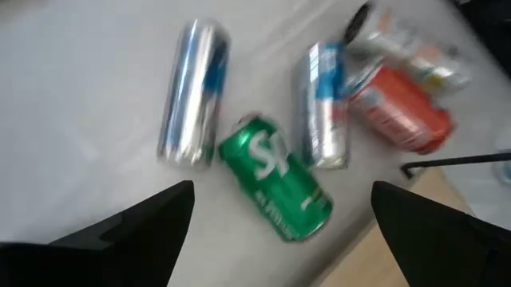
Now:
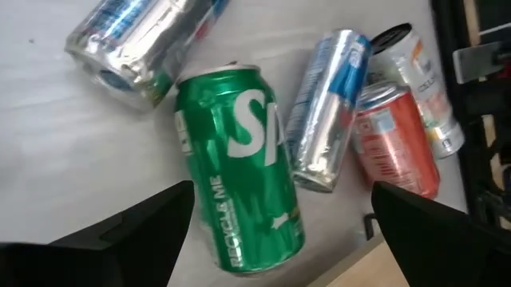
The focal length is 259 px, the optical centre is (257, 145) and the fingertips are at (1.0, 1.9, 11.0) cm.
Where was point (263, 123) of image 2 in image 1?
[270, 151]
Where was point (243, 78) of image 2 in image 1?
[250, 127]
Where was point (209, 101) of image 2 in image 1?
[235, 152]
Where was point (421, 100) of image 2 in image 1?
[411, 56]
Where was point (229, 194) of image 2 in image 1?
[269, 198]
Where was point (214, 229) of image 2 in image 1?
[271, 221]
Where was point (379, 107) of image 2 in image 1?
[365, 86]
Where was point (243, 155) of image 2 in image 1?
[266, 174]
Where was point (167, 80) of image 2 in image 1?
[210, 146]
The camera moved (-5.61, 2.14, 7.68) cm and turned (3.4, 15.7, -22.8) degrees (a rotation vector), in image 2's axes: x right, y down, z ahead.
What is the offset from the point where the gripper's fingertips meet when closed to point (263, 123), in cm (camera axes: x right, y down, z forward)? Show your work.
Same point in image 1: (270, 151)
Lens distortion: small
With the camera's turn undone = (270, 151) rotated by (-3.4, -15.7, 22.8) degrees = (193, 157)
Parallax in x = 193 - 263 = -70 px
Pixels from centre = 193 - 257 = -64 px
Depth = (focal length * move right - pixels from centre * move ahead) / parallax = (259 * (-5.61) - (-64) * 7.68) / (-70) = (-1452.99 - (-491.52)) / (-70) = -961.47 / (-70) = 13.7 cm
Right of the camera = (x - centre x) * depth / focal length = (263 - 257) * 13.7 / 259 = 0.3 cm
Down from the camera = (y - centre y) * depth / focal length = (123 - 145) * 13.7 / 259 = -1.2 cm
Offset = (right, down, depth) - fingertips = (0.3, -1.2, 13.7) - (1.0, 1.9, 11.0) = (-0.7, -3.1, 2.7) cm
Would closing now pinch that exact spot? no
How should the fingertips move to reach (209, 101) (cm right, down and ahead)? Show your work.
Same point in image 1: (235, 152)
Lens distortion: small
With the camera's turn undone = (235, 152) rotated by (-3.4, -15.7, 22.8) degrees = (157, 144)
Parallax in x = 157 - 209 = -52 px
Pixels from centre = 157 - 257 = -100 px
Depth = (focal length * move right - pixels from centre * move ahead) / parallax = (259 * (-5.61) - (-100) * 7.68) / (-52) = (-1452.99 - (-768)) / (-52) = -684.99 / (-52) = 13.2 cm
Right of the camera = (x - centre x) * depth / focal length = (209 - 257) * 13.2 / 259 = -2.4 cm
Down from the camera = (y - centre y) * depth / focal length = (101 - 145) * 13.2 / 259 = -2.2 cm
Offset = (right, down, depth) - fingertips = (-2.4, -2.2, 13.2) - (1.0, 1.9, 11.0) = (-3.4, -4.1, 2.2) cm
Would closing now pinch that exact spot? no
